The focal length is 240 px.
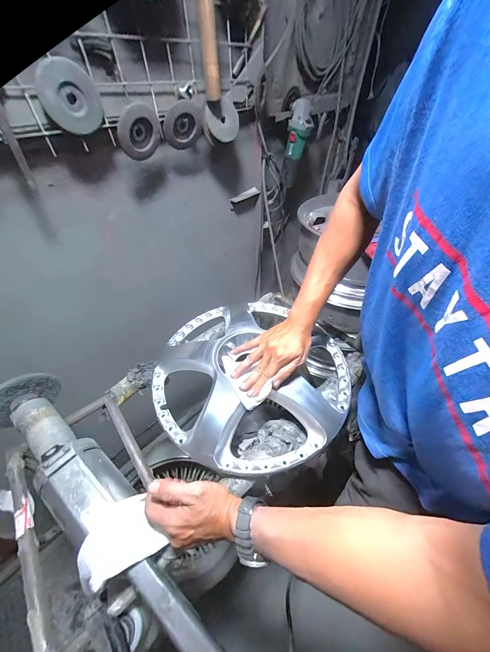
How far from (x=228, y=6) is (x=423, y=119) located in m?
0.54

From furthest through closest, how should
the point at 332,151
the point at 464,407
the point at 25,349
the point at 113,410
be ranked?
the point at 332,151 → the point at 25,349 → the point at 113,410 → the point at 464,407

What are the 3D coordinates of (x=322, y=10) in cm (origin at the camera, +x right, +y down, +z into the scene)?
(23.3, -95.0, 72.7)

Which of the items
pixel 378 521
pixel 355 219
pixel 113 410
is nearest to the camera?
pixel 378 521

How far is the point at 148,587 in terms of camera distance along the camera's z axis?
0.31 m

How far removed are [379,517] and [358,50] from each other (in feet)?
4.43

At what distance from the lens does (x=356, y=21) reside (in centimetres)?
80.5

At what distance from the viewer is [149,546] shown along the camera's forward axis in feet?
1.10

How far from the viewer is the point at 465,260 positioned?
0.610ft

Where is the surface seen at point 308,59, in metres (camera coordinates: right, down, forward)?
(0.205, -0.859, 0.778)

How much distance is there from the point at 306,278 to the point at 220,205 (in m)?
0.46

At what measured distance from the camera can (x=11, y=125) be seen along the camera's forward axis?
0.37 m

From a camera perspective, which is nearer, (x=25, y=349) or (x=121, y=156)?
(x=121, y=156)

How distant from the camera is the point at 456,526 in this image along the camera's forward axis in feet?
0.67

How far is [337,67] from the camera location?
85.7 centimetres

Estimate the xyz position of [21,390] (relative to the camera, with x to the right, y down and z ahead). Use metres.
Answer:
(-0.437, 0.126, 0.472)

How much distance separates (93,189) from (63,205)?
6.8 cm

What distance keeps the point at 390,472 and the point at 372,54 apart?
132.6 cm

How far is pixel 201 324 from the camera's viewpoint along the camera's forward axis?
66.5cm

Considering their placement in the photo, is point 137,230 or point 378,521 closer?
point 378,521

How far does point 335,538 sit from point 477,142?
349 mm

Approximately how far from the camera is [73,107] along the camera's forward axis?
405 mm
